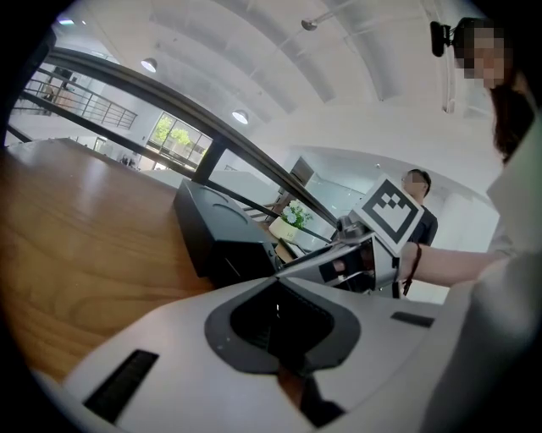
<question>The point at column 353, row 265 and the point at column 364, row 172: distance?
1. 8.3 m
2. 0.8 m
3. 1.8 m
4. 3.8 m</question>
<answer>4. 3.8 m</answer>
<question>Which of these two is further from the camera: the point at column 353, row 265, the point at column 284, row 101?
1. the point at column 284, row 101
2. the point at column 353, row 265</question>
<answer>1. the point at column 284, row 101</answer>
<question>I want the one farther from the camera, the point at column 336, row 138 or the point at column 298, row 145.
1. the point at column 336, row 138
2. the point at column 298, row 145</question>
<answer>2. the point at column 298, row 145</answer>
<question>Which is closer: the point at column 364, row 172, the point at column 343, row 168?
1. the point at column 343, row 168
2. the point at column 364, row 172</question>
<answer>2. the point at column 364, row 172</answer>
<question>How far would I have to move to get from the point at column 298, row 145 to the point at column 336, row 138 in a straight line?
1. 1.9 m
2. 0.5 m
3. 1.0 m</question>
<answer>3. 1.0 m</answer>
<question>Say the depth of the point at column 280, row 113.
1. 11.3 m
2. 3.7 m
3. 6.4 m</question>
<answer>2. 3.7 m</answer>
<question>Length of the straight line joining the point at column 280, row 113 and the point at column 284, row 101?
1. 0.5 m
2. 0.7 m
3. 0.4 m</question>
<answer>1. 0.5 m</answer>
